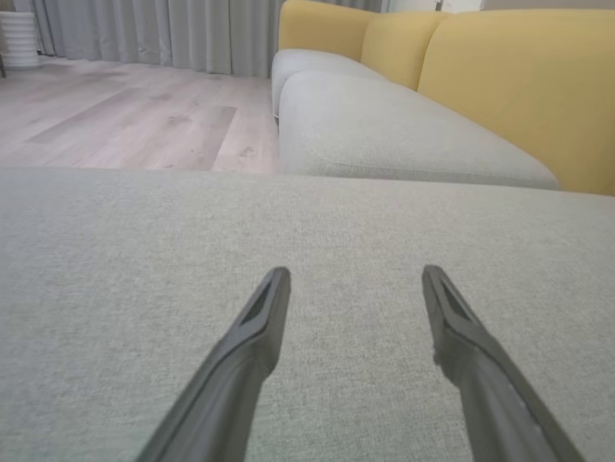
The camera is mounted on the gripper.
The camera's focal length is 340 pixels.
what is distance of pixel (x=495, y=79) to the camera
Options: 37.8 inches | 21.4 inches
37.8 inches

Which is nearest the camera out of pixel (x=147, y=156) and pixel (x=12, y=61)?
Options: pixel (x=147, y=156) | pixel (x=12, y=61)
pixel (x=147, y=156)

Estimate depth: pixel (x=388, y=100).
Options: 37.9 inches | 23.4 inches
37.9 inches

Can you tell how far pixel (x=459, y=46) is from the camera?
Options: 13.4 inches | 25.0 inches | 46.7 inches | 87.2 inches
46.7 inches

